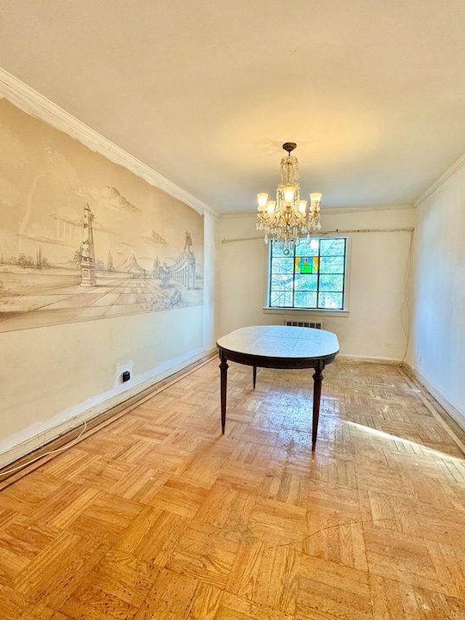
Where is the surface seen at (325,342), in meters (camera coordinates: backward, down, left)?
(-2.47, 0.28, -0.80)

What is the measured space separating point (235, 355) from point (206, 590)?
1273 millimetres

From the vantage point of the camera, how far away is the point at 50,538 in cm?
135

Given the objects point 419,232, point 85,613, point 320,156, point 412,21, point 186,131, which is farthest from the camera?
point 419,232

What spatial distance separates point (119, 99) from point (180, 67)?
57cm

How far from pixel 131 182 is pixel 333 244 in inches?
131

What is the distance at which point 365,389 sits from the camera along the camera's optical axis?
133 inches

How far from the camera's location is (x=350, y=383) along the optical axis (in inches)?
141

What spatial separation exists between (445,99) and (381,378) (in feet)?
10.0

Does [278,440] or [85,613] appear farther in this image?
[278,440]

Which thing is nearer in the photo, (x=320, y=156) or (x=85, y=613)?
(x=85, y=613)

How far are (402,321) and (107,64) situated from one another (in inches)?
187

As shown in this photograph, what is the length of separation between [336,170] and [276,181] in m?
0.71

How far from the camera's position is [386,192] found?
385 cm

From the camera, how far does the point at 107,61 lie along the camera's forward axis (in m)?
1.61

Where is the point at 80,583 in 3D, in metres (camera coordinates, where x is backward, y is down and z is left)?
(-1.16, 1.10, 0.61)

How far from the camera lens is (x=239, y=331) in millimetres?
2950

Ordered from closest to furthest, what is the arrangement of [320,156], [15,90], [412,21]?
1. [412,21]
2. [15,90]
3. [320,156]

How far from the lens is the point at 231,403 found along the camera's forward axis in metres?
2.92

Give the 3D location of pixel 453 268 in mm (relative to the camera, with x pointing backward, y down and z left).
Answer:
(-2929, -427, -2260)

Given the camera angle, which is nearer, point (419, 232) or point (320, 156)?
point (320, 156)

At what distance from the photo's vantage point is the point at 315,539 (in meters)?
1.39

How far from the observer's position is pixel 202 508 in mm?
1560
